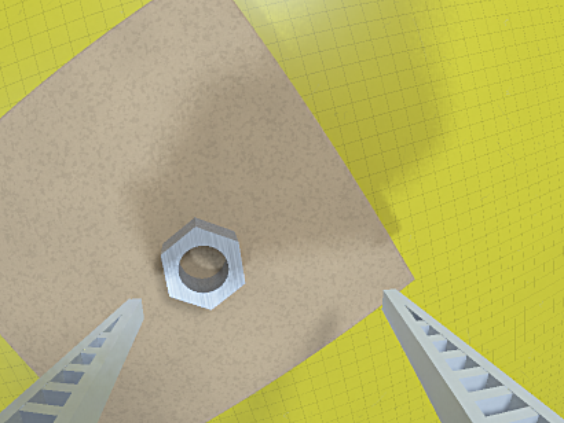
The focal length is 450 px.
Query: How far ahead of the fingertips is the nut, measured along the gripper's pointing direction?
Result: 1.9 cm
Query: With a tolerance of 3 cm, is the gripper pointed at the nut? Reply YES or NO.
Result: YES
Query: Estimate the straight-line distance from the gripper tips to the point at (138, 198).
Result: 5.7 cm
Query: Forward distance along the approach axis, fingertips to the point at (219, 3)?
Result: 3.0 cm
